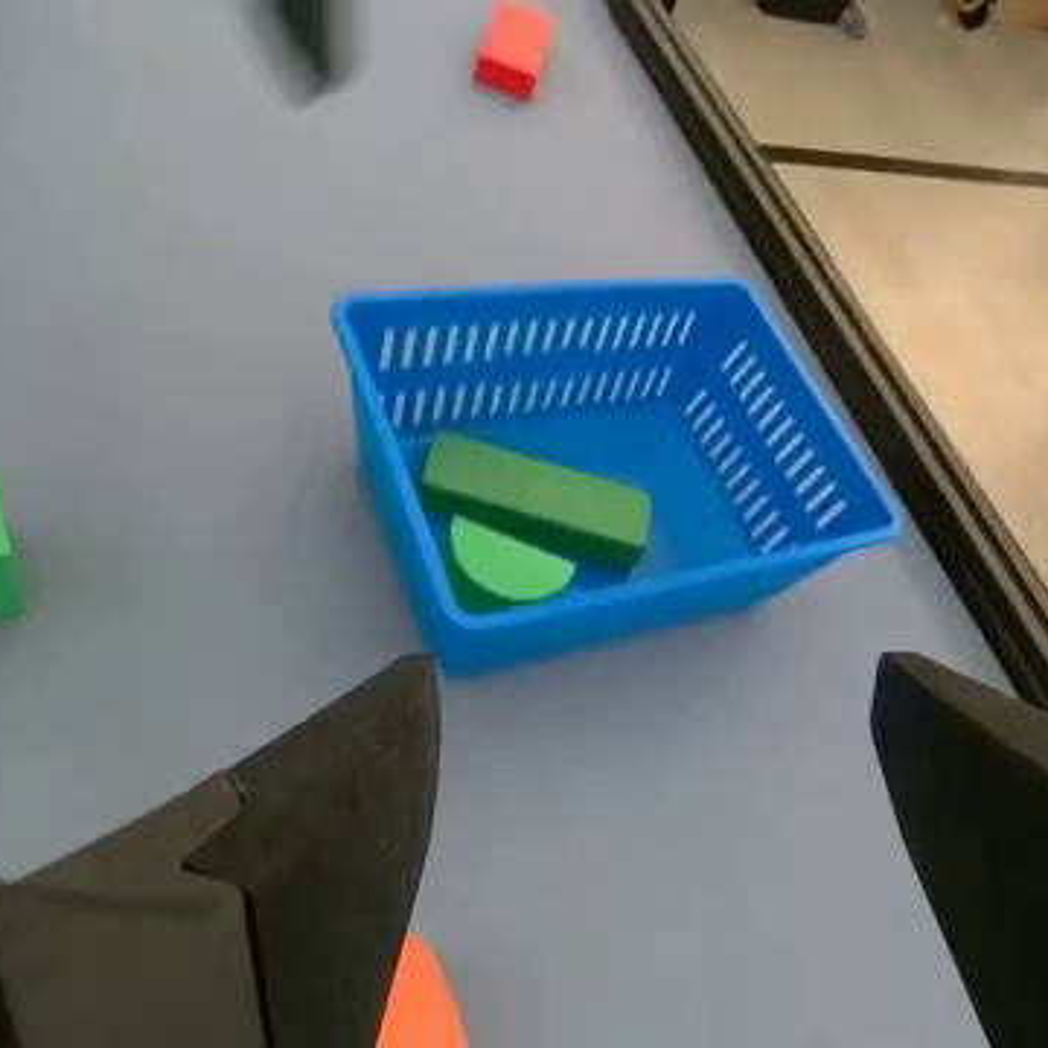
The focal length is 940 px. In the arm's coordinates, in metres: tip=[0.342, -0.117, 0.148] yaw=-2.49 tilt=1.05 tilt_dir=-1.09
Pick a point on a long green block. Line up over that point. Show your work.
Long green block: at (572, 510)
Spot straight below the gripper: (439, 963)
Offset right in the picture ≈ 0.031 m
Offset up in the picture ≈ 0.138 m
Picture right, in the arm's axes = (cos(yaw), sin(yaw)) = (cos(-2.49), sin(-2.49)) = (-0.795, -0.606)
Picture up, in the arm's axes = (-sin(yaw), cos(yaw)) = (0.606, -0.795)
Move = offset right * picture right + offset up * picture up = 0.031 * (-0.795, -0.606) + 0.138 * (0.606, -0.795) = (0.059, -0.128) m
New position = tip + move = (0.342, -0.117) + (0.059, -0.128) = (0.401, -0.245) m
Distance to move = sqrt(0.059^2 + (-0.128)^2) = 0.141 m
Lined up to begin with (within 0.02 m)? 0.141 >= 0.02, so no
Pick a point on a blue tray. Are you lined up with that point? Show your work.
Blue tray: at (636, 379)
Spot straight below the gripper: (439, 963)
Offset right in the picture ≈ 0.054 m
Offset up in the picture ≈ 0.201 m
Picture right, in the arm's axes = (cos(yaw), sin(yaw)) = (cos(-2.49), sin(-2.49)) = (-0.795, -0.606)
Picture up, in the arm's axes = (-sin(yaw), cos(yaw)) = (0.606, -0.795)
Move = offset right * picture right + offset up * picture up = 0.054 * (-0.795, -0.606) + 0.201 * (0.606, -0.795) = (0.079, -0.193) m
New position = tip + move = (0.342, -0.117) + (0.079, -0.193) = (0.421, -0.310) m
Distance to move = sqrt(0.079^2 + (-0.193)^2) = 0.209 m
Lined up (within 0.02 m)? 0.209 >= 0.02, so no
